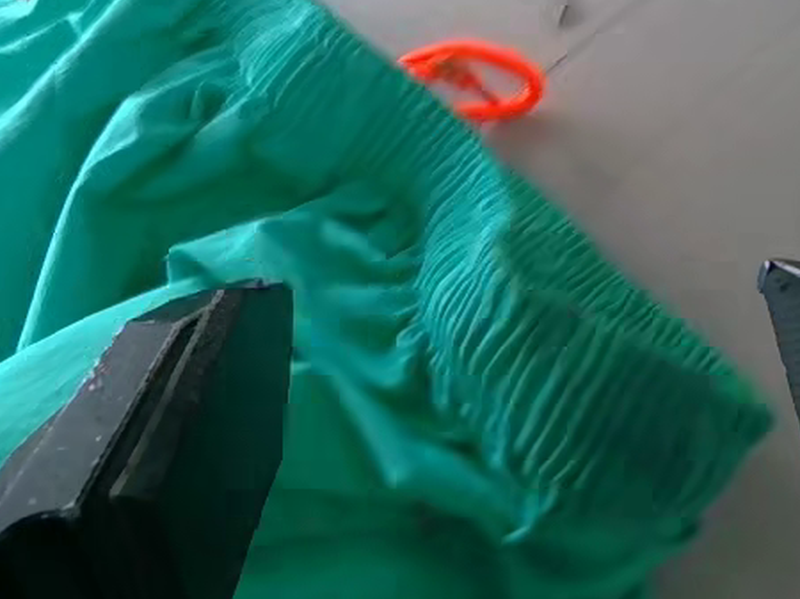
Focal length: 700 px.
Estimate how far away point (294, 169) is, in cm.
13.3
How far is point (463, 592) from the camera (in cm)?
9.4
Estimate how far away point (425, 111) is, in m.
0.13
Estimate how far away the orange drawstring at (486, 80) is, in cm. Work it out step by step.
True span ≈ 3.0 cm
Edges: (441, 42), (527, 114)
Apparent span = √((527 - 441)² + (114 - 42)²) = 112 px
Depth = focal length × true span / apparent span = 700 × 3.0 / 112 = 18.8 cm
